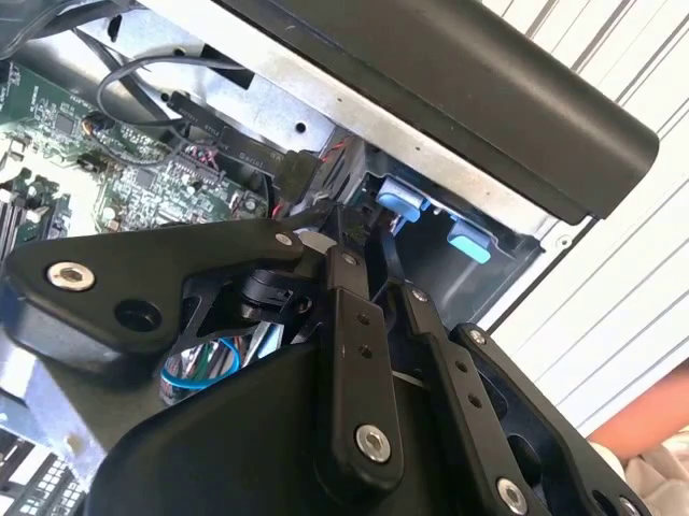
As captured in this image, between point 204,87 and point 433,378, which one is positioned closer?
point 433,378

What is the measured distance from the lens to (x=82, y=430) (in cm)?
6.0

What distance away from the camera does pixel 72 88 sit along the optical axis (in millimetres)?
275

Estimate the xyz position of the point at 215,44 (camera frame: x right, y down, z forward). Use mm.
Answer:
(-36, -60, 120)

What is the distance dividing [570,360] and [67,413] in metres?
0.412

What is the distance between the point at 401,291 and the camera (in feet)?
0.403

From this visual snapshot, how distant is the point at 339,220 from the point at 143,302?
81 mm

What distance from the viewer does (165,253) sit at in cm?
8.4

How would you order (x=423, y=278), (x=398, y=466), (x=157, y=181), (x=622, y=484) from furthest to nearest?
(x=157, y=181), (x=423, y=278), (x=622, y=484), (x=398, y=466)

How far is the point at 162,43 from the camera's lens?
0.182 m

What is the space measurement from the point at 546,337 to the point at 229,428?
1.208ft

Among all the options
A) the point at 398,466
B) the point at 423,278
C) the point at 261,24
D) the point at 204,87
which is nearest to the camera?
the point at 398,466

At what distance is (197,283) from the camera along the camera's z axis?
0.281 feet

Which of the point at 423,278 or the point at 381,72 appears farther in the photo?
the point at 423,278

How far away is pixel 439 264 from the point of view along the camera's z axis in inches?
8.74

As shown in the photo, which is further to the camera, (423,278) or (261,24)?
(423,278)

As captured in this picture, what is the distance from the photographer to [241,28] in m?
0.118

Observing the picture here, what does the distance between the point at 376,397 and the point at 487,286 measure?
117mm

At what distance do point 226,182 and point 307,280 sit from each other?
0.678 feet

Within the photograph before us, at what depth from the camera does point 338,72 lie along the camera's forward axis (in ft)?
0.398

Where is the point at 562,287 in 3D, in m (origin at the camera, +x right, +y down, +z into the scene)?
(0.181, 0.025, 0.350)

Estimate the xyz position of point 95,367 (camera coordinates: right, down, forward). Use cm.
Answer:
(-3.8, 1.7, 6.5)
